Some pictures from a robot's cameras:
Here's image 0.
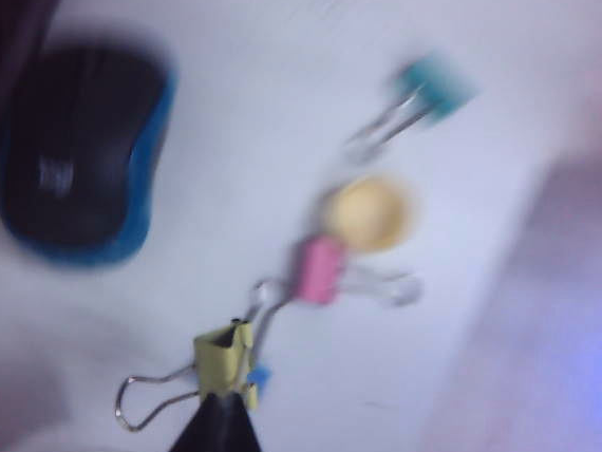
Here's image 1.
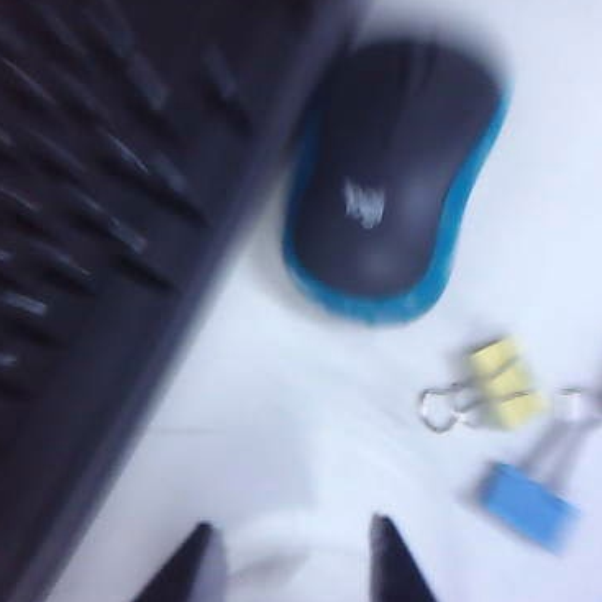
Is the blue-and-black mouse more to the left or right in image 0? left
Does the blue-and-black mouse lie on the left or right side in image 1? right
